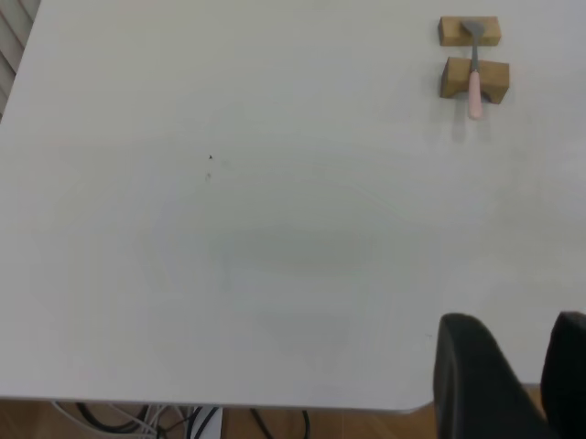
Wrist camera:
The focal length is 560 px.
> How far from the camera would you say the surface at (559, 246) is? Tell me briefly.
Close to 51.0 centimetres.
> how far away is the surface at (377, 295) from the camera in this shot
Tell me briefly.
48.9 centimetres from the camera.
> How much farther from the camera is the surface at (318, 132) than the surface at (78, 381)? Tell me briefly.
Something like 11.1 centimetres.
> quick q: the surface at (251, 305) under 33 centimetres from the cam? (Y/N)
N.
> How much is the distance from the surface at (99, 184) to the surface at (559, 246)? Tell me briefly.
The distance is about 43.1 centimetres.
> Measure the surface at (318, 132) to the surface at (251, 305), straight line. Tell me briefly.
About 19.4 centimetres, straight-line.
